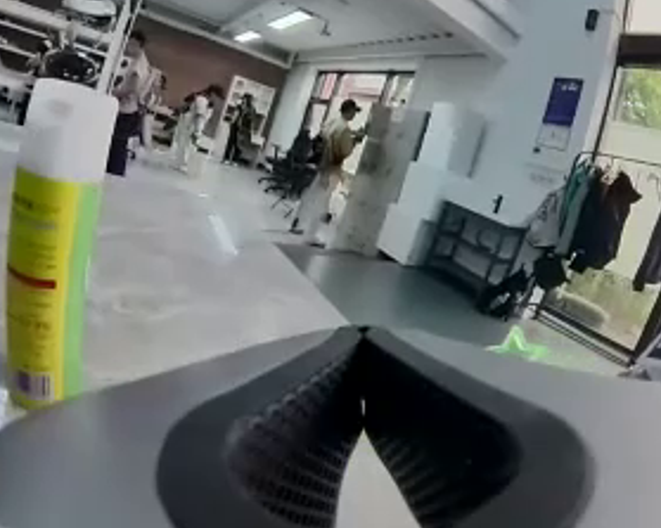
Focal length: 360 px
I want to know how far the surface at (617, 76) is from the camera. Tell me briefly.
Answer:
Depth: 7.6 feet.
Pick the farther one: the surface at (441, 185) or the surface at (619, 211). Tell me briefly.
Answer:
The surface at (441, 185) is the more distant one.
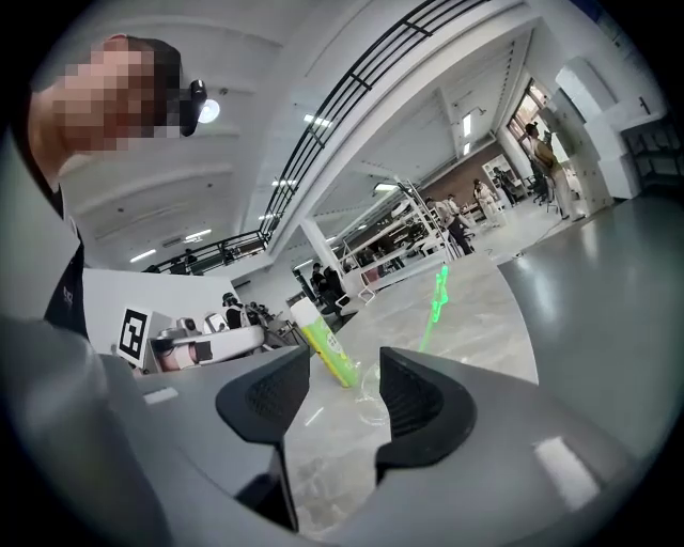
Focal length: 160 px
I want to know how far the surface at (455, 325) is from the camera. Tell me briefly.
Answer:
Depth: 1.1 feet.
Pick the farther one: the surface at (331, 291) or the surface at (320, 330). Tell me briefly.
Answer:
The surface at (331, 291) is the more distant one.
